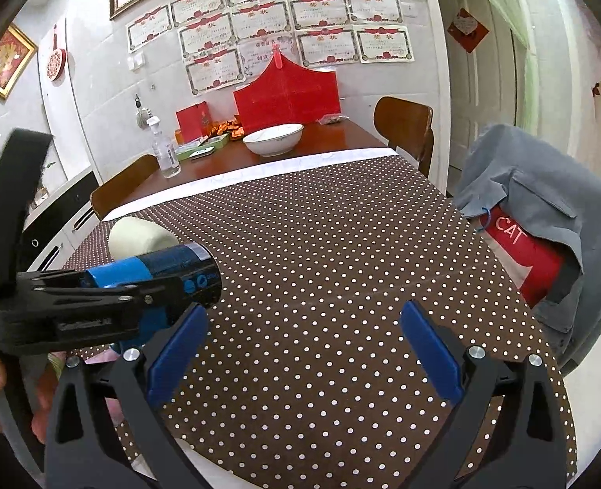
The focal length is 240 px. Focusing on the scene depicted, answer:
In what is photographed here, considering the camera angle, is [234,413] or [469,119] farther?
[469,119]

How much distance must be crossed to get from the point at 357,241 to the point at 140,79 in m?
1.363

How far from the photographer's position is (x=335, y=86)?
80.1cm

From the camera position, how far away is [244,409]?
0.152m

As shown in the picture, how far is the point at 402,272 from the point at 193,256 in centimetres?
19.7

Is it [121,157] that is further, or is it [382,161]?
[121,157]

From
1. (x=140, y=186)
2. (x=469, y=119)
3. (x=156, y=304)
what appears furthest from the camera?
(x=469, y=119)

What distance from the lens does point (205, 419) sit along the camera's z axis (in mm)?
145

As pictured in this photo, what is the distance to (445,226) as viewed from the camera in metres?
0.267

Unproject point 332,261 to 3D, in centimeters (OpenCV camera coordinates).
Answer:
(3.5, 1.8, 26.4)

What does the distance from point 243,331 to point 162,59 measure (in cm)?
131.8

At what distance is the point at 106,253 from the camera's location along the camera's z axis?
1.267 ft

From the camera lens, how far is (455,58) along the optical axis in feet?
4.222

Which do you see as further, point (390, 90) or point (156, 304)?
point (390, 90)

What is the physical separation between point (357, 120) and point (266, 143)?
0.721m

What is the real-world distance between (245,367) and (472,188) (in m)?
0.558

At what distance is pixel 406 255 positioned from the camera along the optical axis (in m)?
0.246

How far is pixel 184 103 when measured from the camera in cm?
95.7

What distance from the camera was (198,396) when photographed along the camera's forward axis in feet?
0.538

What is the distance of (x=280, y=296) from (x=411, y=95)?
4.054 feet

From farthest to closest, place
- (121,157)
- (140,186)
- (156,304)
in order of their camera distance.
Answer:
(121,157), (140,186), (156,304)

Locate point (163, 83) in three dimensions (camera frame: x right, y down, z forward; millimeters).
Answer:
(-698, -804, 873)

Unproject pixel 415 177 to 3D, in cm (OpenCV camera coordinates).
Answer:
(20.1, -11.7, 37.9)
